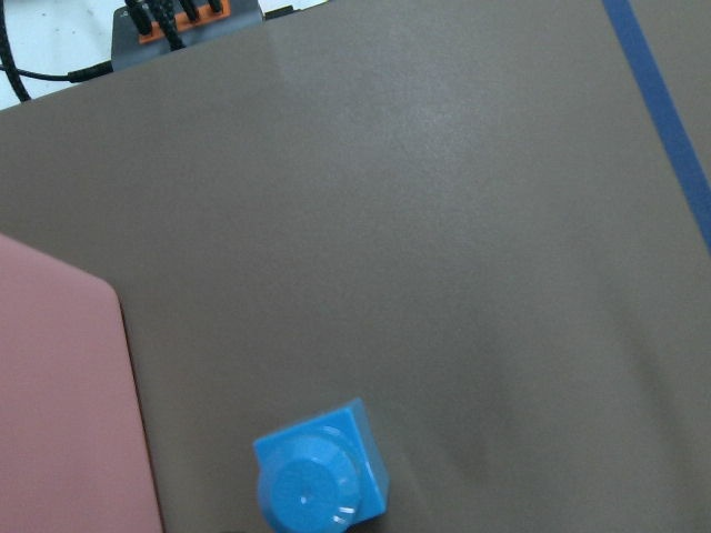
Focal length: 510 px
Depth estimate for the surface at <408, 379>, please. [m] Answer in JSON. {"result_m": 0.188}
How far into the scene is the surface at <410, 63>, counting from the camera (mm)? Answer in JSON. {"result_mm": 213}
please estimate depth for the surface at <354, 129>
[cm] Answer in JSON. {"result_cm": 20.9}
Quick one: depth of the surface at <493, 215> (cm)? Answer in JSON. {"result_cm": 19.8}
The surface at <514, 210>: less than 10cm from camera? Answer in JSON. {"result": false}
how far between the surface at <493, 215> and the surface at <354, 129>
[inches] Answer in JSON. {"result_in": 2.6}
